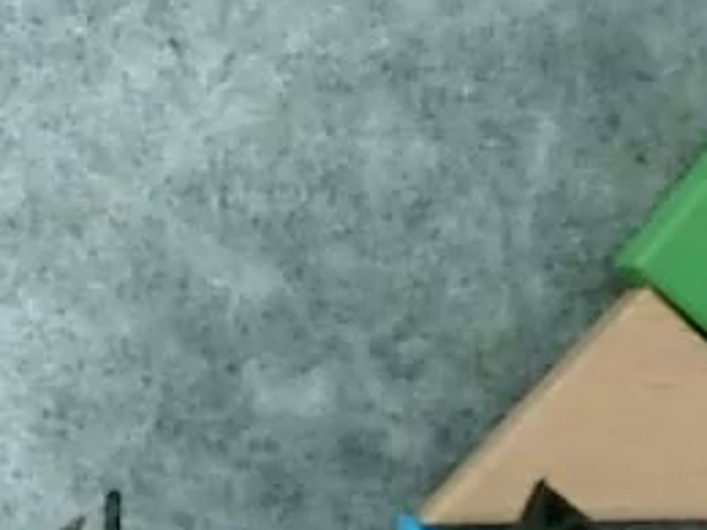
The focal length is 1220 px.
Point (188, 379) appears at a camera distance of 13.5 cm.
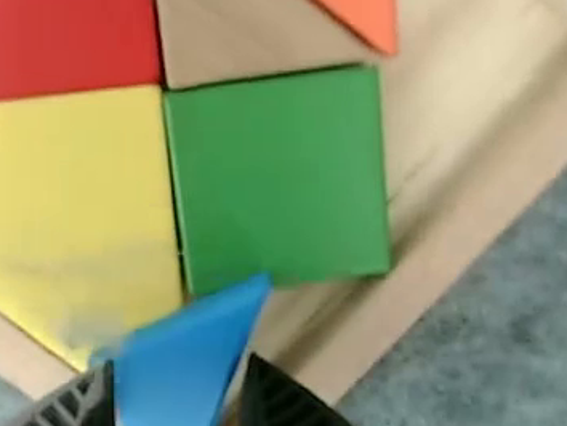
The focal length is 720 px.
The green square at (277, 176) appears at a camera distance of 12.5 cm.
